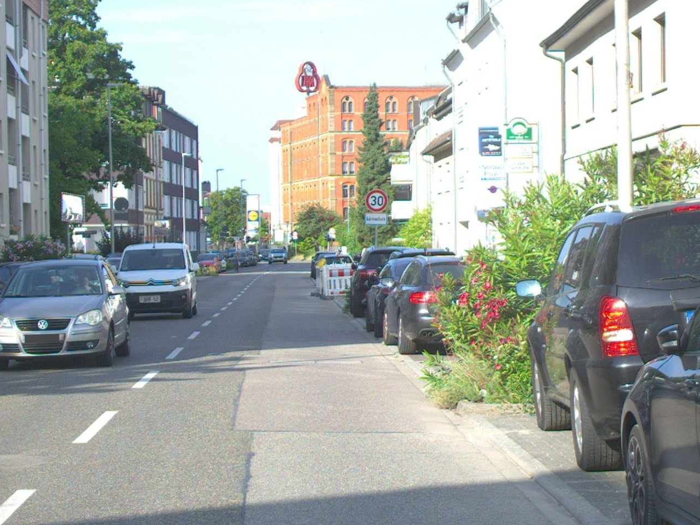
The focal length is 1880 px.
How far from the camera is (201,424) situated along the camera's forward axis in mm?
16296

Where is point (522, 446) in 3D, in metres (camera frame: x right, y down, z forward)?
(1.33, 1.41, 14.49)

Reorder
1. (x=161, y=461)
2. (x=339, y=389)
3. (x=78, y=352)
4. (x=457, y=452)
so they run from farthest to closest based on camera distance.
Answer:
(x=78, y=352), (x=339, y=389), (x=457, y=452), (x=161, y=461)

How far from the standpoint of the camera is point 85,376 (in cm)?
2259

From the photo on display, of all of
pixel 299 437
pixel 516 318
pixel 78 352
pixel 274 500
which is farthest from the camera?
pixel 78 352

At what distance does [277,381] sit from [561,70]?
136 ft

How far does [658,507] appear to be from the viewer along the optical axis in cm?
945

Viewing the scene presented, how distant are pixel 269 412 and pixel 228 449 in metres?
3.11

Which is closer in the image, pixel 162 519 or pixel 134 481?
pixel 162 519

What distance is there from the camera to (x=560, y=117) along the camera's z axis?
61.2 meters

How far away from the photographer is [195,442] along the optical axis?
48.5 ft

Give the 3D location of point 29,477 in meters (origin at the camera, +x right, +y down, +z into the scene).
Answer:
(-2.15, 1.43, 12.53)

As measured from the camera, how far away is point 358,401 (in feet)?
60.5

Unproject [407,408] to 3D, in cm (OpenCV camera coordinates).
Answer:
(54, 138, 1788)

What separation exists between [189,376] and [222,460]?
9069 mm

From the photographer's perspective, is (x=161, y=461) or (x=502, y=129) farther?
(x=502, y=129)

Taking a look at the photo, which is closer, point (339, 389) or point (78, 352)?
point (339, 389)

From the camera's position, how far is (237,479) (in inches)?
488

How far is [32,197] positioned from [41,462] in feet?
207

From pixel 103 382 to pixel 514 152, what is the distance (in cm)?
4124

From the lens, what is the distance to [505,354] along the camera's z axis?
17.7 metres

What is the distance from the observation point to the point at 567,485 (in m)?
12.0

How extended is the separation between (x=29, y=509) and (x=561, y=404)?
18.0 ft
